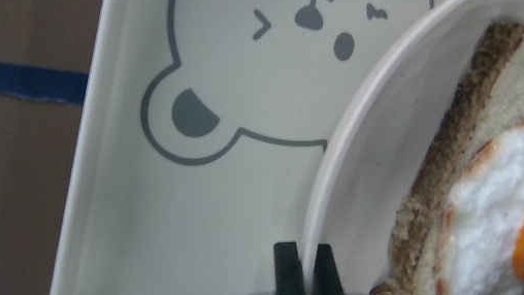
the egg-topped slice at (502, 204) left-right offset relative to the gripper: Right by 7.0 cm
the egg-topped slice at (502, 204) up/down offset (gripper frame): Up by 2.2 cm
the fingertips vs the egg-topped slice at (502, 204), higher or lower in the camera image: Lower
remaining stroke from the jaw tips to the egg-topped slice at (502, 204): 0.8 cm
